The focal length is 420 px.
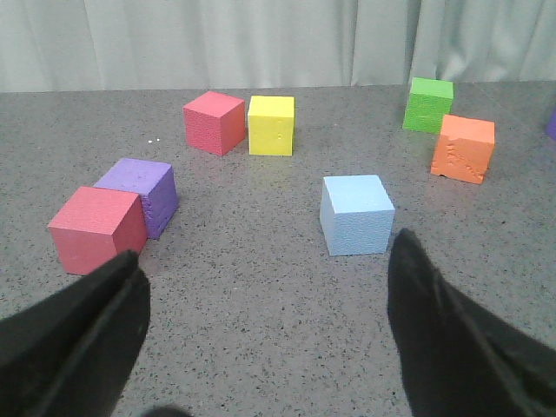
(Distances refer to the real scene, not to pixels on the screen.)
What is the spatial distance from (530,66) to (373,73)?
303 millimetres

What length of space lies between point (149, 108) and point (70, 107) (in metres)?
0.127

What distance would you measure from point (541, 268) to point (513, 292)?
0.052 m

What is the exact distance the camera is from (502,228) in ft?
1.570

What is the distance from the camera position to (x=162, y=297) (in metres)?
0.393

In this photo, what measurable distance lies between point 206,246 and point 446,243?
0.255 metres

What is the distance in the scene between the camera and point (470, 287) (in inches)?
16.10

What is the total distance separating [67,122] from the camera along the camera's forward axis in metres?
0.656

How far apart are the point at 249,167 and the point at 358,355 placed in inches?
11.55

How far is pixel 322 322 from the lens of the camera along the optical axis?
1.228ft

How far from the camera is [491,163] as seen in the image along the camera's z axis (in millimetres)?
586

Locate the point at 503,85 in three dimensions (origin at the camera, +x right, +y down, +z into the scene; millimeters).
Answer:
(421, -194, 805)

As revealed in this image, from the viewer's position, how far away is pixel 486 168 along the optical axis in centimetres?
57.5

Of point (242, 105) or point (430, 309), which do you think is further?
point (242, 105)

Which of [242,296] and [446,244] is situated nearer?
[242,296]

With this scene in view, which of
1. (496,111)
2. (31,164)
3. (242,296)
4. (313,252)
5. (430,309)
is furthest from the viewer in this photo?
(496,111)

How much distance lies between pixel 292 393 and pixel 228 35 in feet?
1.915

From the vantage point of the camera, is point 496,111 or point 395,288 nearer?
point 395,288

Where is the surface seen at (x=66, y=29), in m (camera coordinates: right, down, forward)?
(-0.343, -0.257, 0.695)

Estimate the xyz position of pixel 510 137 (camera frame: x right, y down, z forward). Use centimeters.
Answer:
(34.7, -7.7, 64.4)

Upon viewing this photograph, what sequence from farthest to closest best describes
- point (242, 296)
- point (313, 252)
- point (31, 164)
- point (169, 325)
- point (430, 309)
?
1. point (31, 164)
2. point (313, 252)
3. point (242, 296)
4. point (169, 325)
5. point (430, 309)

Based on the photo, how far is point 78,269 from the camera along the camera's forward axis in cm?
40.8

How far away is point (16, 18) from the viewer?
0.680 metres
